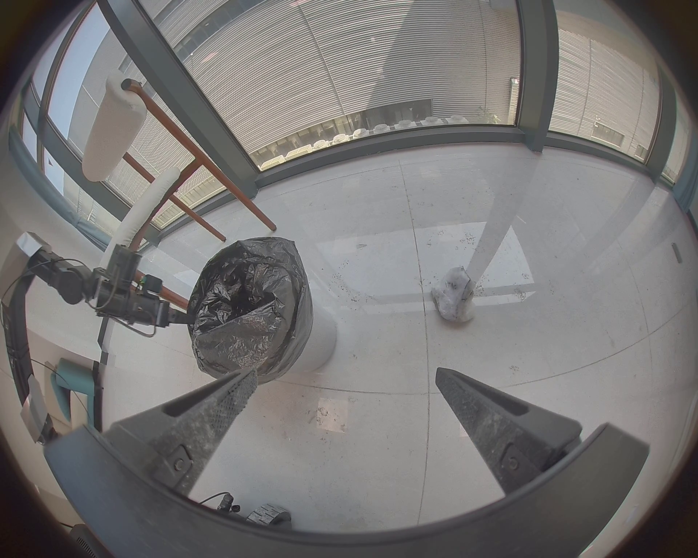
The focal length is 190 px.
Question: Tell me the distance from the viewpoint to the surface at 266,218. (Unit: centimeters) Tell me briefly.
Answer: It's 63.6cm away.

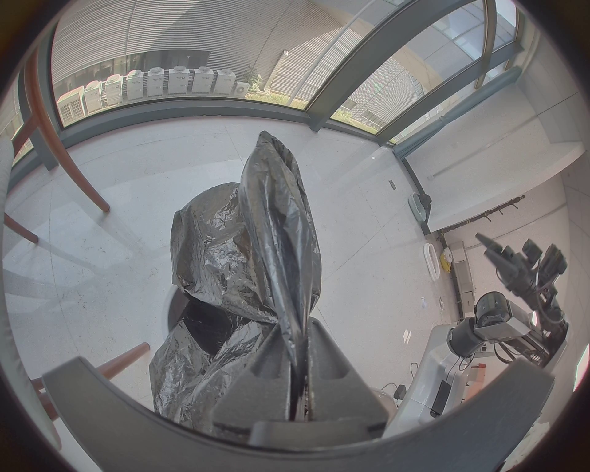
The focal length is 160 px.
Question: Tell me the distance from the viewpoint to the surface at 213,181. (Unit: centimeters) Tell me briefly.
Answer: It's 49.1cm away.

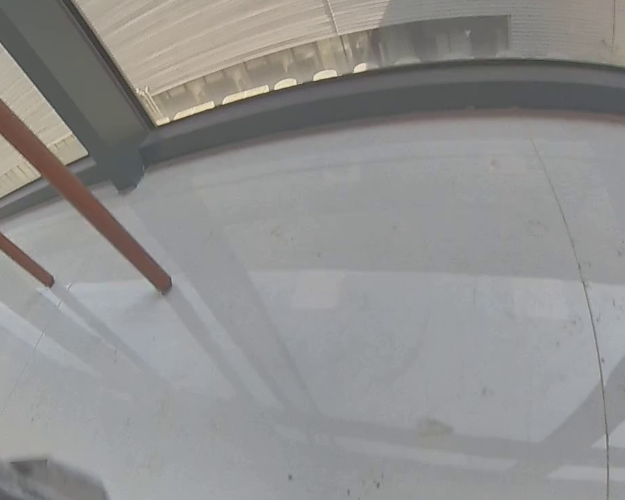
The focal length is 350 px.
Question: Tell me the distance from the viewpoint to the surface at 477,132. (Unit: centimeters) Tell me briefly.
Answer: It's 50.8cm away.

